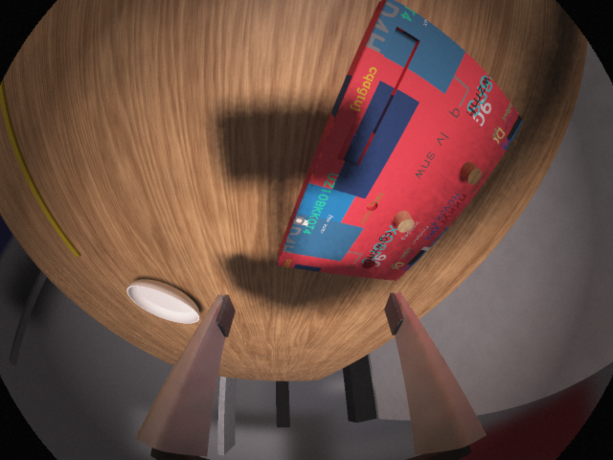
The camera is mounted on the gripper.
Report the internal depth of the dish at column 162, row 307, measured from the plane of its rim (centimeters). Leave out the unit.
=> 1.2
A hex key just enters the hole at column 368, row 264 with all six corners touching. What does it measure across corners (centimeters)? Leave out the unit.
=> 1.0
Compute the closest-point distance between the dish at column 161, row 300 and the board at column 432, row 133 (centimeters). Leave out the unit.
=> 11.7
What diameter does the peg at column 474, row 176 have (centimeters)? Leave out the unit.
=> 1.1
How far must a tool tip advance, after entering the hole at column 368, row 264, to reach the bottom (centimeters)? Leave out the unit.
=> 0.5
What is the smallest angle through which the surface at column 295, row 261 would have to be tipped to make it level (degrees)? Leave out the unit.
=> 0
